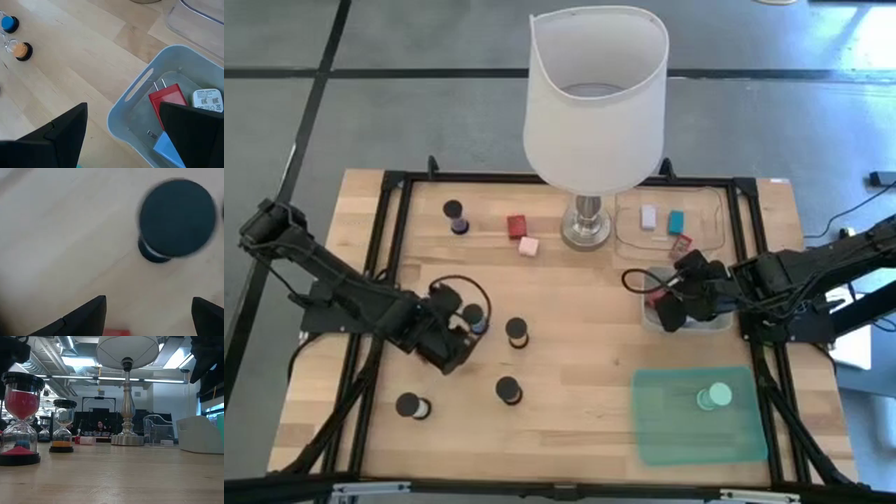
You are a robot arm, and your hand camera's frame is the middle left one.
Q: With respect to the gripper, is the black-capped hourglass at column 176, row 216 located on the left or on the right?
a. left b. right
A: b. right
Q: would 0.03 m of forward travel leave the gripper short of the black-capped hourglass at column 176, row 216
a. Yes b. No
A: b. No
